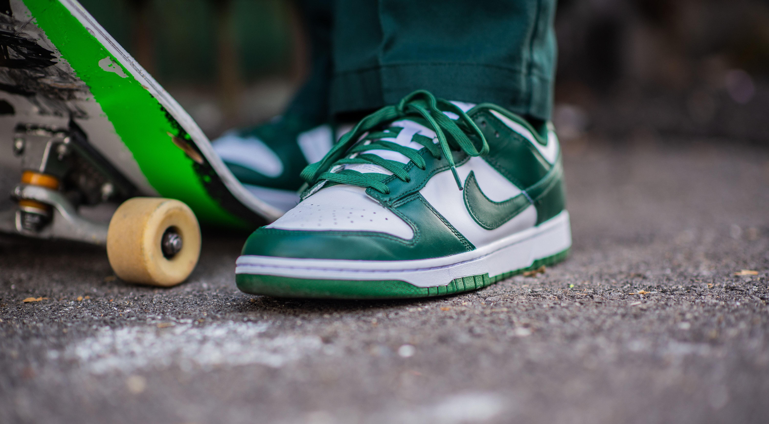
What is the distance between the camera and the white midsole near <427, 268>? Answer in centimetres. 45.1
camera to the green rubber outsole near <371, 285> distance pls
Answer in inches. 16.8
